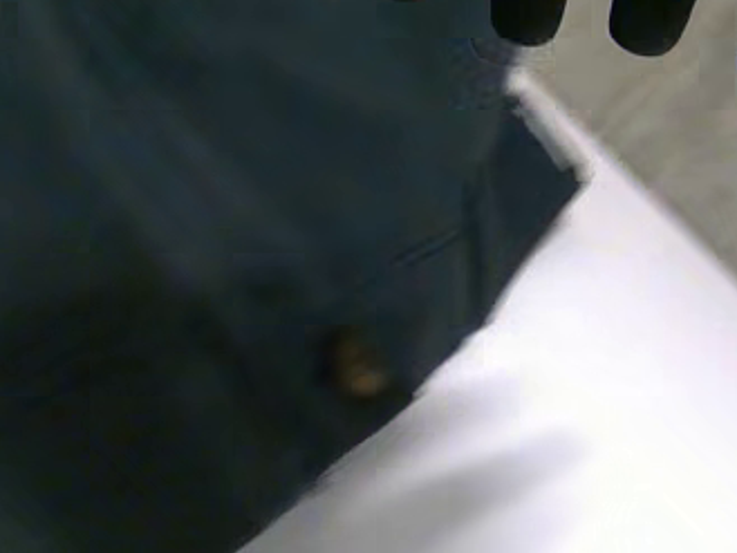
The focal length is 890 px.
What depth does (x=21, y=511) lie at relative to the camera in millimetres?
163

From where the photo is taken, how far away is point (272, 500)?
20.1 cm

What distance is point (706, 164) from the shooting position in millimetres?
605

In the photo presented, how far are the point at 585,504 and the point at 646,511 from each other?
31 mm

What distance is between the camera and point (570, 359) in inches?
13.42

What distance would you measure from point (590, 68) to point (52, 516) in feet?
1.874

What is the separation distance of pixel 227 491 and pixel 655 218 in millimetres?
453

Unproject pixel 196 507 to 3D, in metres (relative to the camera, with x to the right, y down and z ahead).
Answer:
(-0.037, 0.050, 0.186)

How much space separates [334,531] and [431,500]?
0.036 metres

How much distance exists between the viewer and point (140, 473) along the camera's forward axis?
0.183m

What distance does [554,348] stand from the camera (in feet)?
1.117

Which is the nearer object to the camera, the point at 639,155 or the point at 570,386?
the point at 570,386

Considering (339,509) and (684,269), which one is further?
(684,269)

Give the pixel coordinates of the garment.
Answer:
[198,336]

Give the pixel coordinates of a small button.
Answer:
(359,361)

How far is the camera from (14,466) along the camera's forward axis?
0.552ft

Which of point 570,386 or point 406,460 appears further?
point 570,386

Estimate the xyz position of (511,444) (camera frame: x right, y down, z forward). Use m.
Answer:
(0.045, 0.052, 0.271)

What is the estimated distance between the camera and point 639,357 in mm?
382
